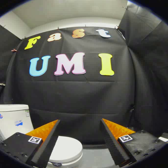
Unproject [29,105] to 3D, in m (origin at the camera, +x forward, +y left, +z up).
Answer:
(0.778, 0.666, -0.291)

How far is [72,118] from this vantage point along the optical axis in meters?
0.712

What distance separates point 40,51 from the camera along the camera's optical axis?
96.0 centimetres

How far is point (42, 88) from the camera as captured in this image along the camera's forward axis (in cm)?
81.8

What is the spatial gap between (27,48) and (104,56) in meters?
1.266

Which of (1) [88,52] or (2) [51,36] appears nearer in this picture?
(1) [88,52]

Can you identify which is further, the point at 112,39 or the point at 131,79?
the point at 112,39

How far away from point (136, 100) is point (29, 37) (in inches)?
83.76

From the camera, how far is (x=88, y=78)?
0.812 meters

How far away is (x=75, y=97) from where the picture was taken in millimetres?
768

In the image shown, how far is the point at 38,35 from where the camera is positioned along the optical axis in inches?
42.06

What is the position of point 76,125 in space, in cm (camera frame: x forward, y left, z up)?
(69.2, 6.7, -47.6)

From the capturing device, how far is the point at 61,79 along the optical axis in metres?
0.830

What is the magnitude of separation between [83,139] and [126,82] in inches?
32.53

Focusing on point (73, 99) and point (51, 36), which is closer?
point (73, 99)

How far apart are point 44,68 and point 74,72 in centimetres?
39.1

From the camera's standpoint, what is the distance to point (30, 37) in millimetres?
1076

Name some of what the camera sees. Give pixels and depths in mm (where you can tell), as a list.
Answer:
- black booth wall (78,97): 764 mm
- closed lid (65,148)
- toilet (20,127): 356 mm
- tank (11,119)
